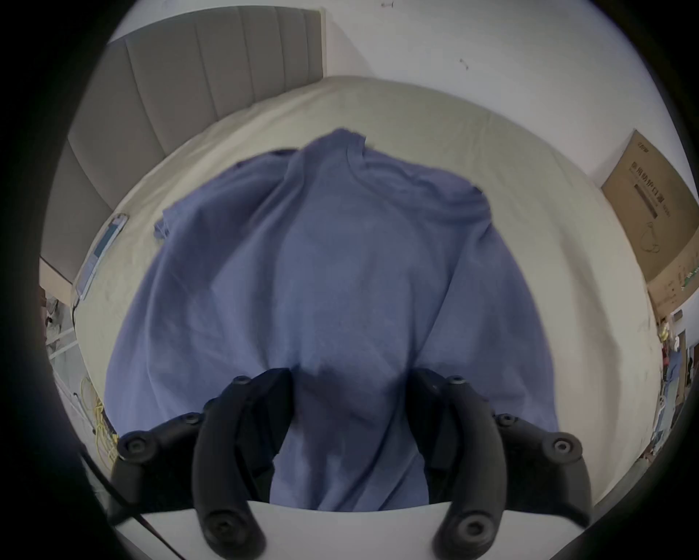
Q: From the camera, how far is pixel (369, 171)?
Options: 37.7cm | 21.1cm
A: 21.1cm
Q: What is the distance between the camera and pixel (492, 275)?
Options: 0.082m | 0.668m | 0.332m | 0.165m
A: 0.165m
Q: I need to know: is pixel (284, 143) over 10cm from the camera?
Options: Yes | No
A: Yes
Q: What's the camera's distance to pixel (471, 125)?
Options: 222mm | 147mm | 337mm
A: 337mm
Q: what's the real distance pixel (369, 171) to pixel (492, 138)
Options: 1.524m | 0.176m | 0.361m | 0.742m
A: 0.361m
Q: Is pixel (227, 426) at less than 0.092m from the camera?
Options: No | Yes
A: Yes
